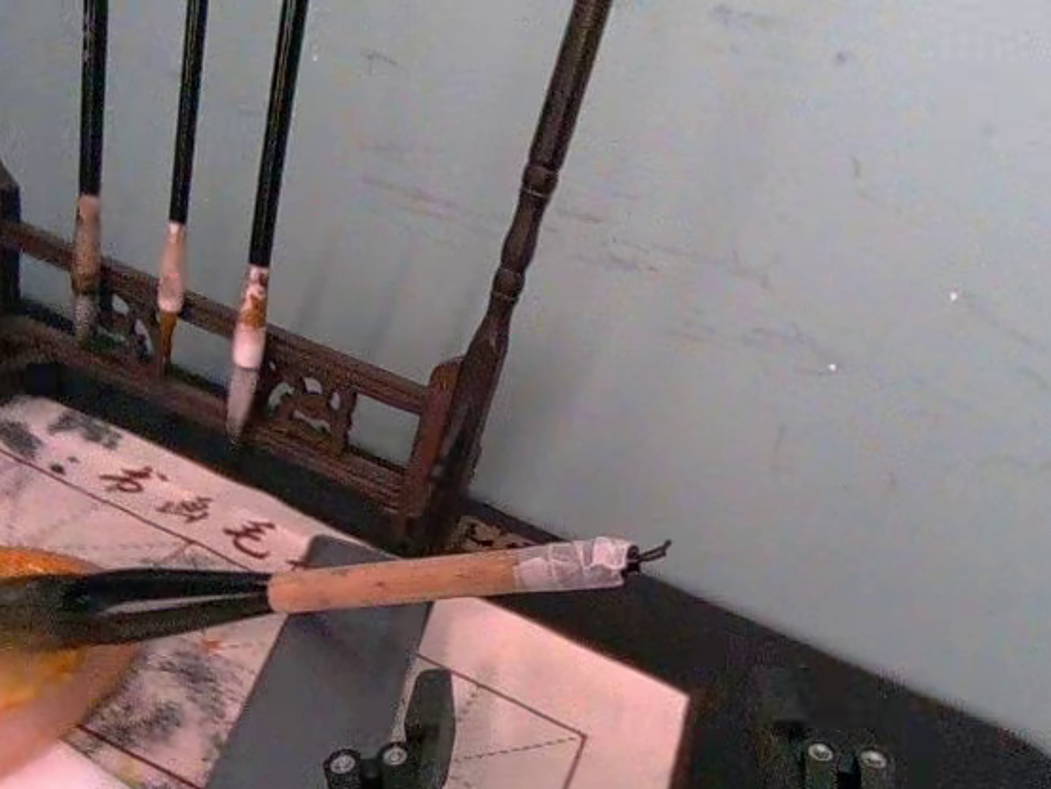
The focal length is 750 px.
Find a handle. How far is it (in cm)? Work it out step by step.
Pixel: (579, 564)
Opposite edges: (267, 590), (628, 560)
Span in the image = √((628 - 267)² + (590 - 560)²) = 362 px
Real span ≈ 11.4 cm
Depth = focal length · real span / span in the image = 750 · 11.4 / 362 = 23.6 cm
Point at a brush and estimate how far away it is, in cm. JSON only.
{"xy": [31, 611], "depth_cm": 23.6}
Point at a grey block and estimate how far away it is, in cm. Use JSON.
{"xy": [331, 683], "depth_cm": 22.7}
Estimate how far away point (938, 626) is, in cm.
41.6
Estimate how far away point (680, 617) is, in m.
0.42
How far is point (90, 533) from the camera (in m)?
0.34
